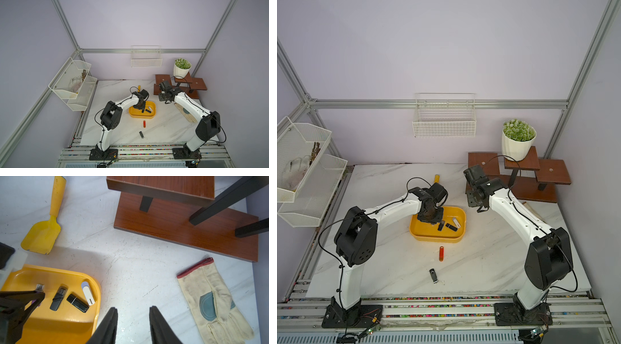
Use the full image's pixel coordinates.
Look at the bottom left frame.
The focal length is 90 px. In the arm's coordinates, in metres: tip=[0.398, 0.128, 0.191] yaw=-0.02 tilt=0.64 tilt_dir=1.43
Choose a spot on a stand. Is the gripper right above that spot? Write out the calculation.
Stand: pixel (189, 231)
Spot straight below the gripper: (127, 289)
Offset right in the picture ≈ 0.184 m
Offset up in the picture ≈ 0.160 m
Picture right, in the arm's axes = (cos(yaw), sin(yaw)) = (cos(-0.02), sin(-0.02)) = (1.000, -0.020)
Picture up, in the arm's axes = (-sin(yaw), cos(yaw)) = (0.020, 1.000)
Move = offset right × picture right + offset up × picture up = 0.184 × (1.000, -0.020) + 0.160 × (0.020, 1.000) = (0.187, 0.156) m
Goal = tip + move = (0.398, 0.128) + (0.187, 0.156) = (0.585, 0.284) m
Distance to move = √(0.187² + 0.156²) = 0.244 m
Lined up (within 0.02 m)? 0.244 ≥ 0.02, so no
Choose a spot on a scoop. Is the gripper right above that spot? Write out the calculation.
Scoop: pixel (43, 234)
Spot straight below the gripper: (127, 289)
Offset right in the picture ≈ -0.231 m
Offset up in the picture ≈ 0.136 m
Picture right, in the arm's axes = (cos(yaw), sin(yaw)) = (cos(-0.02), sin(-0.02)) = (1.000, -0.020)
Picture up, in the arm's axes = (-sin(yaw), cos(yaw)) = (0.020, 1.000)
Move = offset right × picture right + offset up × picture up = -0.231 × (1.000, -0.020) + 0.136 × (0.020, 1.000) = (-0.228, 0.141) m
Goal = tip + move = (0.398, 0.128) + (-0.228, 0.141) = (0.170, 0.269) m
Distance to move = √((-0.228)² + 0.141²) = 0.268 m
Lined up (within 0.02 m)? 0.268 ≥ 0.02, so no
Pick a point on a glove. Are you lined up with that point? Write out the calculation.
Glove: pixel (211, 300)
Spot straight below the gripper: (127, 289)
Offset right in the picture ≈ 0.250 m
Offset up in the picture ≈ -0.030 m
Picture right, in the arm's axes = (cos(yaw), sin(yaw)) = (cos(-0.02), sin(-0.02)) = (1.000, -0.020)
Picture up, in the arm's axes = (-sin(yaw), cos(yaw)) = (0.020, 1.000)
Move = offset right × picture right + offset up × picture up = 0.250 × (1.000, -0.020) + (-0.030) × (0.020, 1.000) = (0.249, -0.035) m
Goal = tip + move = (0.398, 0.128) + (0.249, -0.035) = (0.647, 0.093) m
Distance to move = √(0.249² + (-0.035)²) = 0.251 m
Lined up (within 0.02 m)? 0.251 ≥ 0.02, so no
